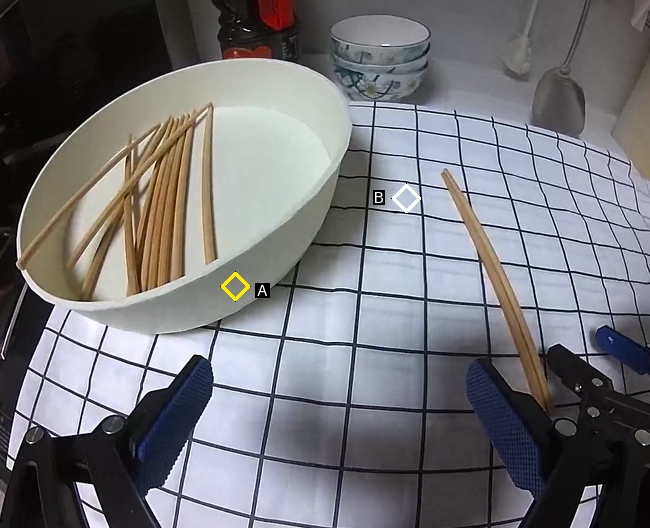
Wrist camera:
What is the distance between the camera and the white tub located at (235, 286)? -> Roughly 165mm from the viewpoint.
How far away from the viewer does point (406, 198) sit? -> The camera is 268mm from point (406, 198).
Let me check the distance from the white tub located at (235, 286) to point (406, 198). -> I get 172mm.
